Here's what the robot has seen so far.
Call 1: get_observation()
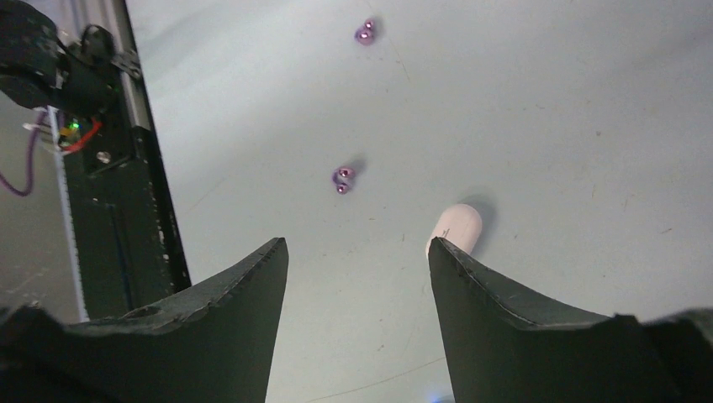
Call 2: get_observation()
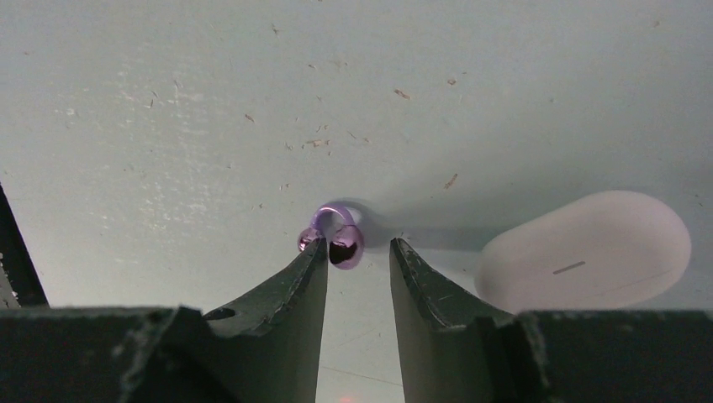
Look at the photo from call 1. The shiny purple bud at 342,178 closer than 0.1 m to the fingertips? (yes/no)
No.
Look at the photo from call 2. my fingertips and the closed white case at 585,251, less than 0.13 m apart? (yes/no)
Yes.
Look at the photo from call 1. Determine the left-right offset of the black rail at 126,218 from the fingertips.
Left 0.283 m.
